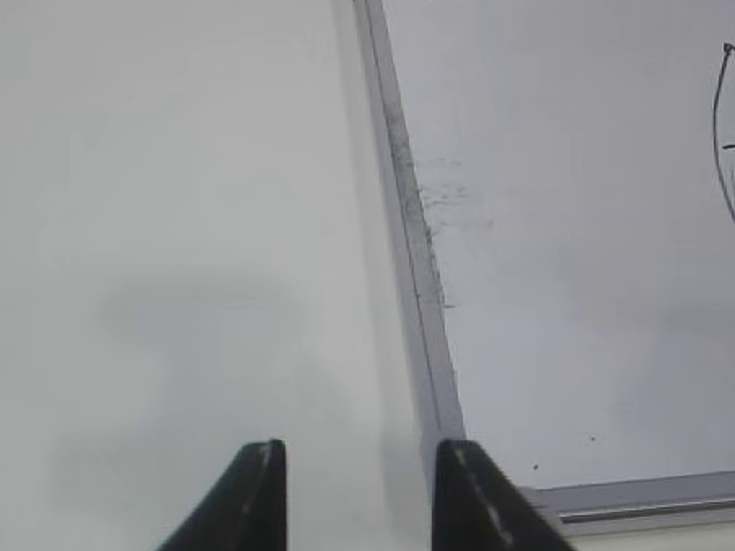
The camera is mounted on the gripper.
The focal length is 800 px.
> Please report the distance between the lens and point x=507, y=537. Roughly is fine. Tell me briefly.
Depth: 0.09 m.
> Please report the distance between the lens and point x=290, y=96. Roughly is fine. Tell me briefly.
Depth: 0.49 m.
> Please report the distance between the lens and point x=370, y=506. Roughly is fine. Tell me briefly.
Depth: 0.32 m.
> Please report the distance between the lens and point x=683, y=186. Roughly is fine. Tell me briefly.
Depth: 0.42 m.
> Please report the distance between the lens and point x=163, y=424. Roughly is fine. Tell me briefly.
Depth: 0.35 m.
